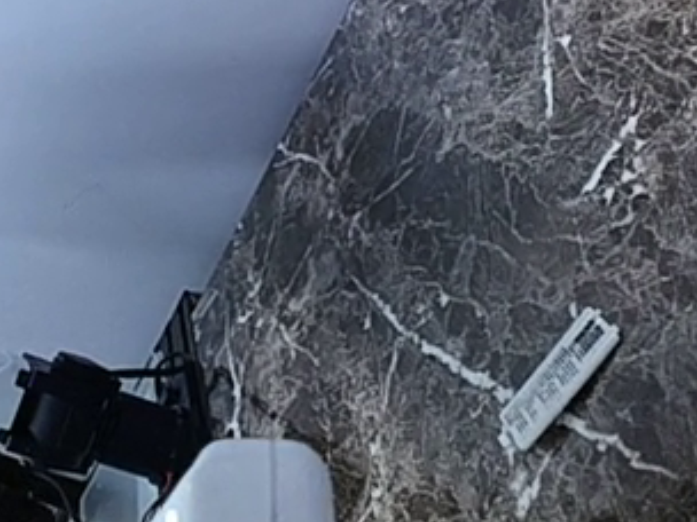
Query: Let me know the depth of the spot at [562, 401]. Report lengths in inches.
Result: 11 in
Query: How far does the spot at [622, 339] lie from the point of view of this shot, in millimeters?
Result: 274 mm
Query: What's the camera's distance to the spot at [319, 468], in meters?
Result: 0.08 m
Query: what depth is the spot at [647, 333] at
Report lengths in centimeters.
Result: 27 cm
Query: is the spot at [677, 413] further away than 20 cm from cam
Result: yes
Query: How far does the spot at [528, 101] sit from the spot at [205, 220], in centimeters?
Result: 45 cm
